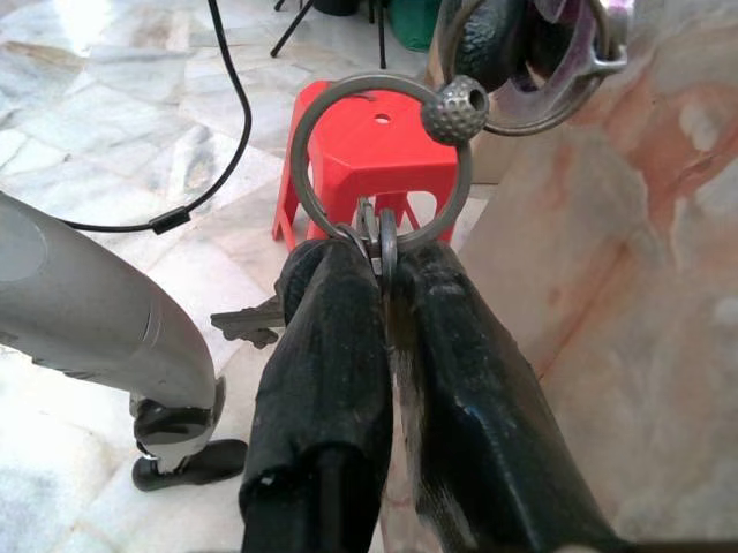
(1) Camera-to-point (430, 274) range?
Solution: 7.6 cm.
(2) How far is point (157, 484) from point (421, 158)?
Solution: 66.7 cm.
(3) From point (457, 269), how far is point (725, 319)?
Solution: 14.8 cm.
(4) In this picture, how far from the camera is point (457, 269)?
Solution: 8.0 cm.
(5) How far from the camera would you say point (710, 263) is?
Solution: 17.6 cm.
